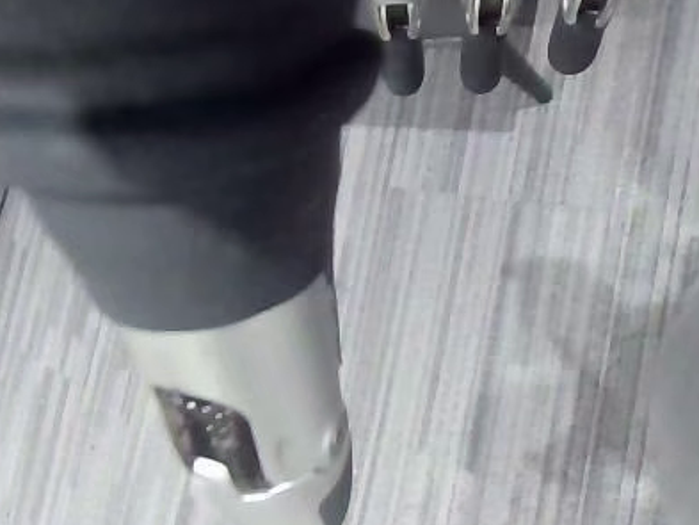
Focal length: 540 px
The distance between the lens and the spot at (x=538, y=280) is 647 mm.
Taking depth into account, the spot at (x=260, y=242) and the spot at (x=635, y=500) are 647 mm apart.
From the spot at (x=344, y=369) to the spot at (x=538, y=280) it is 316 mm.
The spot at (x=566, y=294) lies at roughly 625 mm from the camera.
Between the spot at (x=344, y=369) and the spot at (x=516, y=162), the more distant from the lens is the spot at (x=344, y=369).
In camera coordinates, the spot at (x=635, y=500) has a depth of 562 mm.
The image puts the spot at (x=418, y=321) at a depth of 742 mm.
